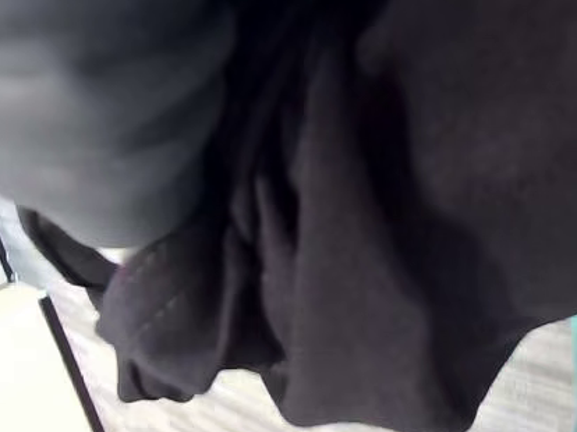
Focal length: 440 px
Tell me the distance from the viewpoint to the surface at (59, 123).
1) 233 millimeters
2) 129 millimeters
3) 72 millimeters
3
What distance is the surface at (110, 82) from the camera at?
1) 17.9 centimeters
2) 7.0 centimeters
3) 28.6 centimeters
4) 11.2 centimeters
2
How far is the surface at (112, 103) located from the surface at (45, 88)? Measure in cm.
1.0 centimeters
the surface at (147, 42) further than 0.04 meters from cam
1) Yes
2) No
1
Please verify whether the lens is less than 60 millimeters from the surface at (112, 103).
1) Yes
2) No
2
